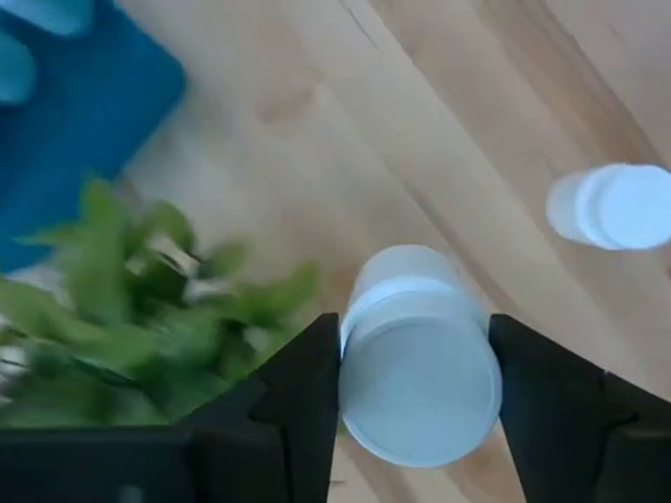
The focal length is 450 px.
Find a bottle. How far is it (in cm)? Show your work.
Position in the image: (617, 203)
Opposite edges: (617, 164), (617, 249)
Span in the image = 249 − 164 = 85 px
Physical span ≈ 3.8 cm
Distance from the camera = focal length × physical span ÷ span in the image = 450 × 3.8 ÷ 85 = 20.1 cm
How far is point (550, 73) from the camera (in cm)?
25.8
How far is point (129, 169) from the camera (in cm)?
27.8
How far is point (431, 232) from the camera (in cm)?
27.1
